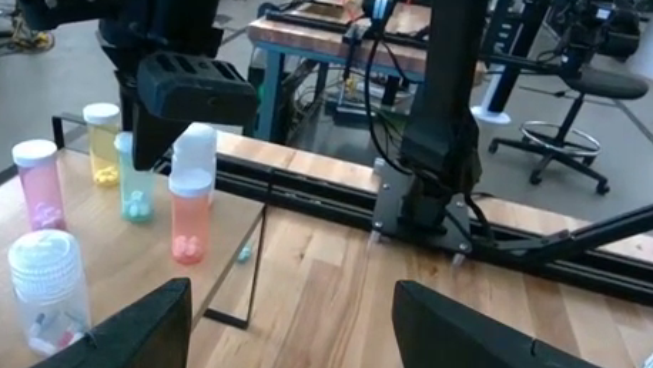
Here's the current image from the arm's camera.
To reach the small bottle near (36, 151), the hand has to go left.
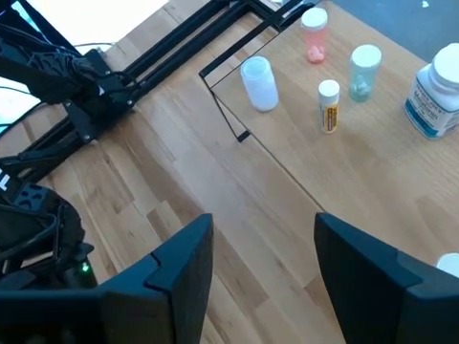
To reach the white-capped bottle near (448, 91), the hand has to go right.
